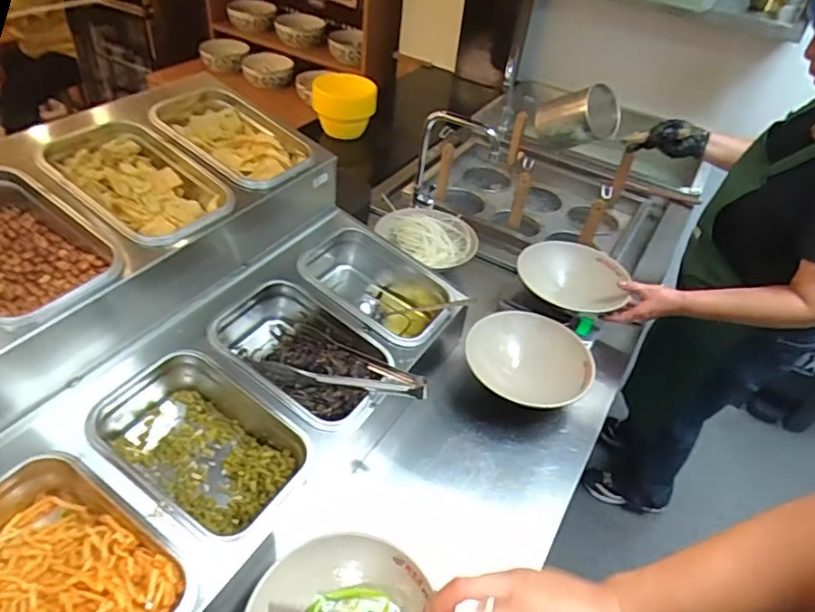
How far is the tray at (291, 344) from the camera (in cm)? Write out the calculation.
Edge pixels: (244, 300), (374, 410)
Real size: about 24.1 cm
Apparent size = sqrt((374 - 244)^2 + (410 - 300)^2) = 170 px
Focal length: about 570 px
Depth = focal length * real size / apparent size = 570 * 24.1 / 170 = 80.8 cm
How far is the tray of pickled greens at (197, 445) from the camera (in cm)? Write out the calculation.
Edge pixels: (124, 381), (276, 505)
Real size: about 23.8 cm
Apparent size = sqrt((276 - 124)^2 + (505 - 381)^2) = 196 px
Depth = focal length * real size / apparent size = 570 * 23.8 / 196 = 69.2 cm
